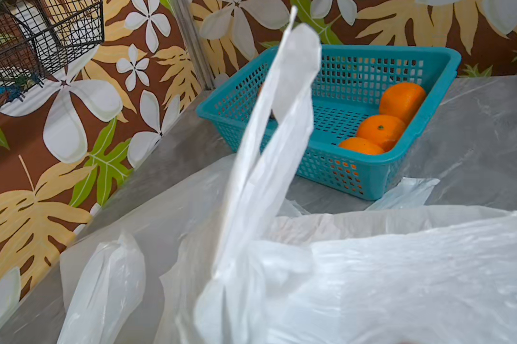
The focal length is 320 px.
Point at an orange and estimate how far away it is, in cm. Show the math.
Pixel: (405, 96)
Edge pixels: (395, 116), (409, 82)
Apparent size = sqrt((409 - 395)**2 + (116 - 82)**2) = 37 px
Actual size ~ 5.6 cm
Depth = focal length * actual size / apparent size = 320 * 5.6 / 37 = 48.4 cm
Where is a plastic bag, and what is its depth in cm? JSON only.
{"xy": [112, 280], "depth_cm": 28.4}
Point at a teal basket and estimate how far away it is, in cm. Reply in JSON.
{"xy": [360, 70], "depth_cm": 57.9}
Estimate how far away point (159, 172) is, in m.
0.660
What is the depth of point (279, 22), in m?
0.748
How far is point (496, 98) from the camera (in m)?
0.516
